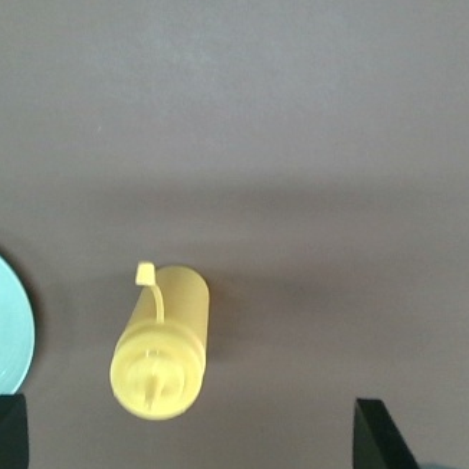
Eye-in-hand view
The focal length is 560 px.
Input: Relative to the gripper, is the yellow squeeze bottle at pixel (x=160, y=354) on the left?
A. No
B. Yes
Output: B
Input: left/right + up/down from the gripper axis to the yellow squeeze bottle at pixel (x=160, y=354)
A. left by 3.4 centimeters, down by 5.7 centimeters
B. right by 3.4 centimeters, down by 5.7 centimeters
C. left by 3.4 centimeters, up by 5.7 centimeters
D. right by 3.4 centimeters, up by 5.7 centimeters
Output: A
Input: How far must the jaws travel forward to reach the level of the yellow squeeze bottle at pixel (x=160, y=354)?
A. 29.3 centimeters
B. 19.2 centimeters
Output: B
